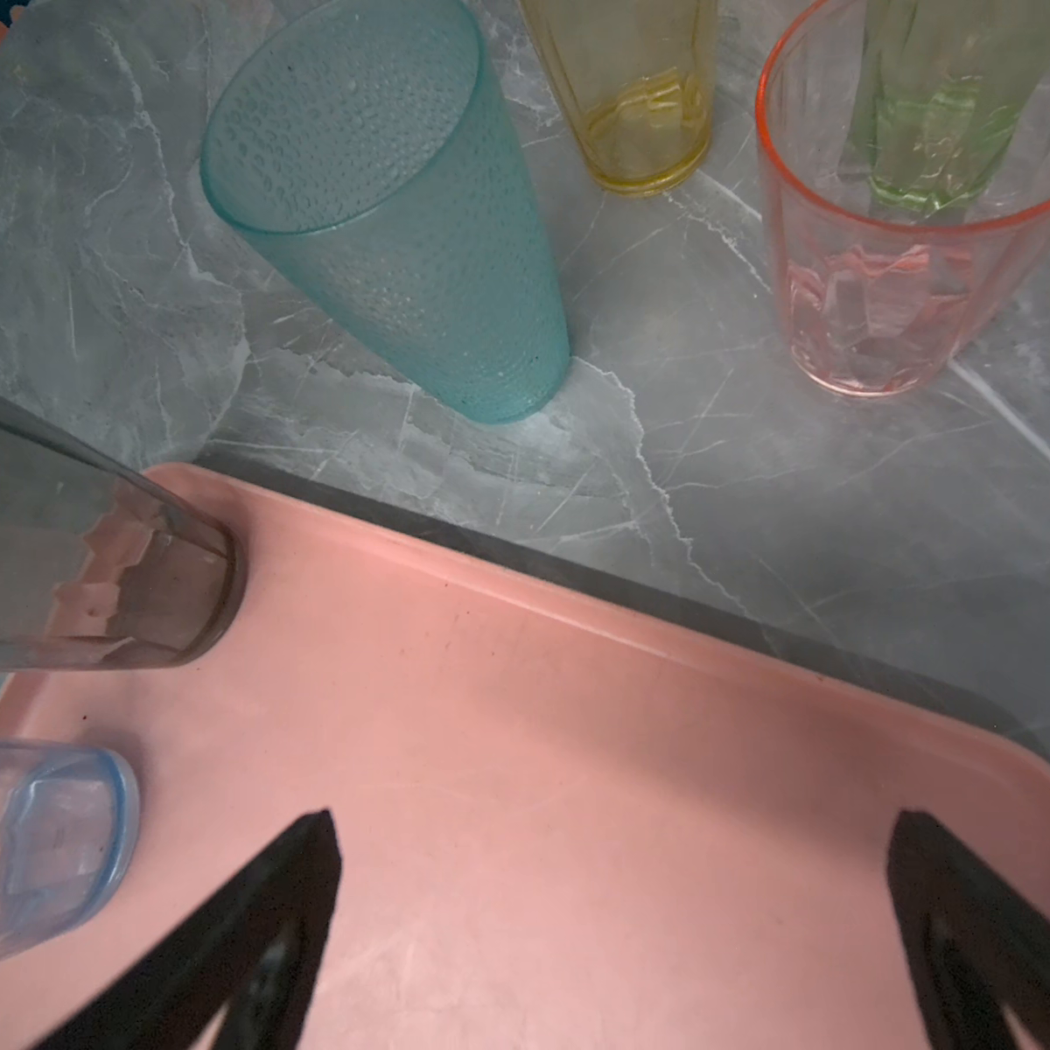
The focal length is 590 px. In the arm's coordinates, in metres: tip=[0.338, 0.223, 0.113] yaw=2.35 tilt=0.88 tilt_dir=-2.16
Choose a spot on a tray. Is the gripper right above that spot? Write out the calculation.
Tray: pixel (612, 800)
Going straight down, the gripper lands at: (675, 807)
Gap right in the picture ~ -0.021 m
Gap up in the picture ~ 0.002 m
Picture right, in the arm's axes = (cos(yaw), sin(yaw)) = (cos(2.35), sin(2.35)) = (-0.703, 0.711)
Picture up, in the arm's axes = (-sin(yaw), cos(yaw)) = (-0.711, -0.703)
Move = gap right * picture right + gap up * picture up = -0.021 * (-0.703, 0.711) + 0.002 * (-0.711, -0.703) = (0.013, -0.016) m
Goal = tip + move = (0.338, 0.223) + (0.013, -0.016) = (0.351, 0.207) m
Distance to move = sqrt(0.013**2 + (-0.016)**2) = 0.021 m
Lined up (within 0.02 m)? 0.021 >= 0.02, so no
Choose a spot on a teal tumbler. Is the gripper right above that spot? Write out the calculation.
Teal tumbler: pixel (426, 275)
Going straight down, the gripper lands at: (675, 807)
Gap right in the picture ~ -0.047 m
Gap up in the picture ~ 0.123 m
Picture right, in the arm's axes = (cos(yaw), sin(yaw)) = (cos(2.35), sin(2.35)) = (-0.703, 0.711)
Picture up, in the arm's axes = (-sin(yaw), cos(yaw)) = (-0.711, -0.703)
Move = gap right * picture right + gap up * picture up = -0.047 * (-0.703, 0.711) + 0.123 * (-0.711, -0.703) = (-0.054, -0.120) m
Goal = tip + move = (0.338, 0.223) + (-0.054, -0.120) = (0.284, 0.103) m
Distance to move = sqrt((-0.054)**2 + (-0.120)**2) = 0.132 m
Lined up (within 0.02 m)? 0.132 >= 0.02, so no
